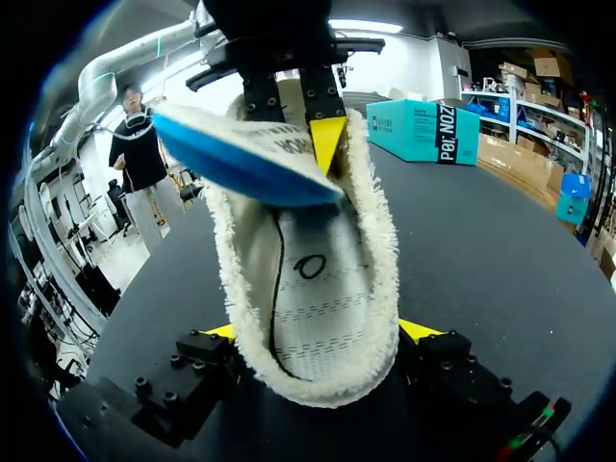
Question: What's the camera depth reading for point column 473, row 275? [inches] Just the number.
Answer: 5.1

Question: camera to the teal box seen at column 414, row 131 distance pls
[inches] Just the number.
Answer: 13.8

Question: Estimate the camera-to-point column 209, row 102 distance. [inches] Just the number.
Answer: 91.3

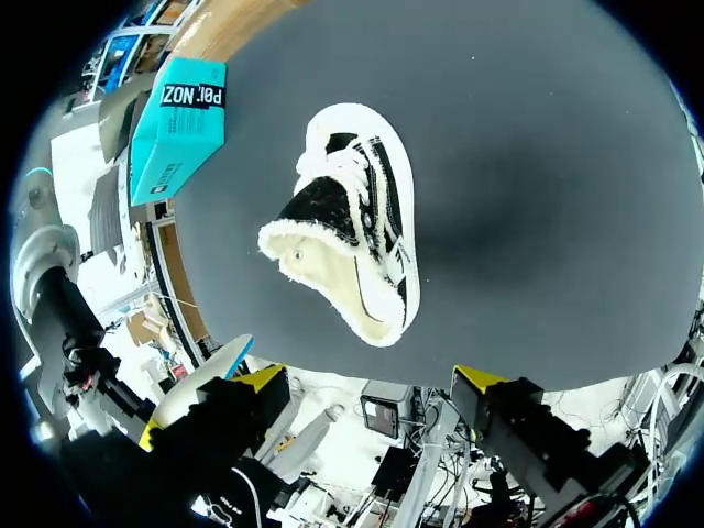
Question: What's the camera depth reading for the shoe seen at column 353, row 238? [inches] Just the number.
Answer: 5.9

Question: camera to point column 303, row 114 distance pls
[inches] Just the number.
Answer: 9.5

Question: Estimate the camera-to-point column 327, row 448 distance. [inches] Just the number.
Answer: 84.1

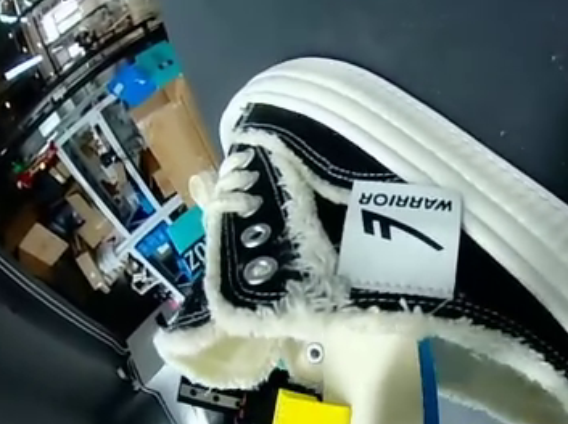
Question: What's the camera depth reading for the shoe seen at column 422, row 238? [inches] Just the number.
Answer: 3.5

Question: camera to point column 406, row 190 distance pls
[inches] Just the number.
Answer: 3.9

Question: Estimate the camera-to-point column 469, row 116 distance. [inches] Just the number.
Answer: 4.1

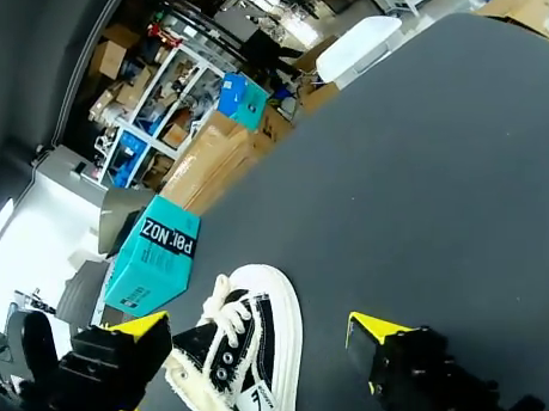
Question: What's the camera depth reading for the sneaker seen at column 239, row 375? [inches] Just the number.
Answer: 7.3

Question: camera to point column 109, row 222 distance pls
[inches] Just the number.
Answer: 99.9

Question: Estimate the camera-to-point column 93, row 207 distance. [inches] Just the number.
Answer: 124.7

